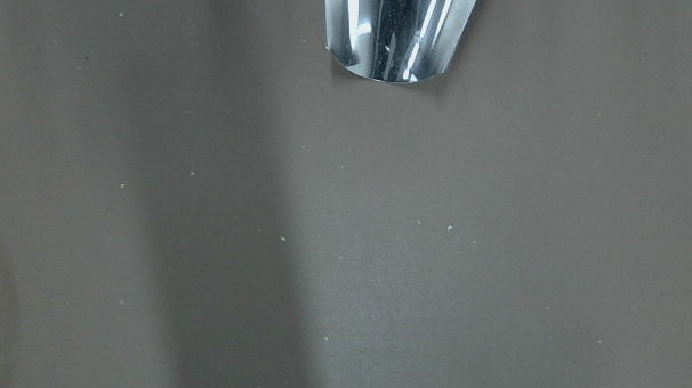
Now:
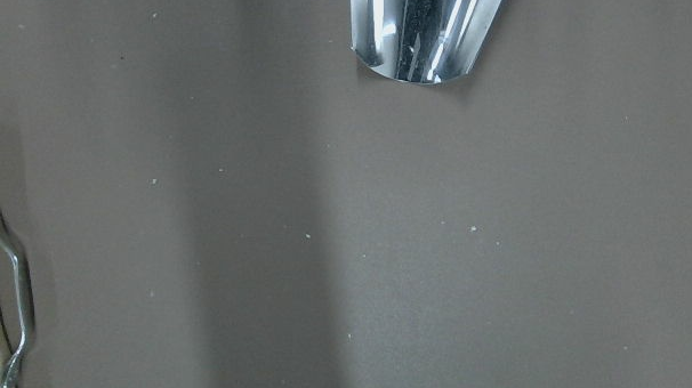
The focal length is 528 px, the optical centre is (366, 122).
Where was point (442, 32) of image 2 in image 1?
[417, 31]
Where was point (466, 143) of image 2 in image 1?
[442, 142]
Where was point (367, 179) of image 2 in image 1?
[343, 180]
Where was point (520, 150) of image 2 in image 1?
[495, 148]
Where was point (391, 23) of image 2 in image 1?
[366, 22]
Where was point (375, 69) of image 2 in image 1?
[350, 68]
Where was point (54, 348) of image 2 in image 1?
[18, 361]
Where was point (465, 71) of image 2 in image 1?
[441, 70]
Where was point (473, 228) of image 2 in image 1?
[449, 227]
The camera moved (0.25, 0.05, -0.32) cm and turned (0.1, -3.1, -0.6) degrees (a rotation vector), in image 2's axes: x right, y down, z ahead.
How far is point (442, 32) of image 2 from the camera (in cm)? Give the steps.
Same point in image 1: (417, 31)
Lens distortion: small
Corrected for the turn = (417, 31) rotated by (-0.1, 3.1, 0.6) degrees = (447, 32)
Disparity in x = 447 - 442 = 5 px, too small to triangulate
Depth by eye ≈ 29.0 cm
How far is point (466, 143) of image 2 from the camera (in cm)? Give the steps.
Same point in image 1: (442, 142)
Lens distortion: small
Corrected for the turn = (442, 142) rotated by (-0.1, 3.1, 0.6) degrees = (471, 144)
Disparity in x = 471 - 466 = 5 px, too small to triangulate
Depth by eye ≈ 31.2 cm
